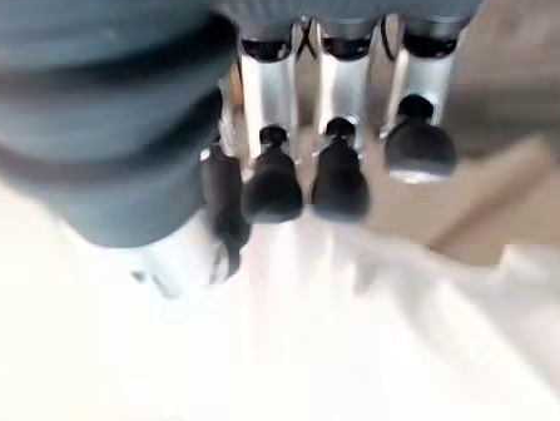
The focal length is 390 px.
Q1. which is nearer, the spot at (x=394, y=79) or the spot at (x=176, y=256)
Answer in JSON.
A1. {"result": "spot at (x=176, y=256)"}

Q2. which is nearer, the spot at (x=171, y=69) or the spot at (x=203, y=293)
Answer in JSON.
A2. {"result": "spot at (x=171, y=69)"}

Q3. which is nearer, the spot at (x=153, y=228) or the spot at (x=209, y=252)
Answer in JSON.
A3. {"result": "spot at (x=153, y=228)"}

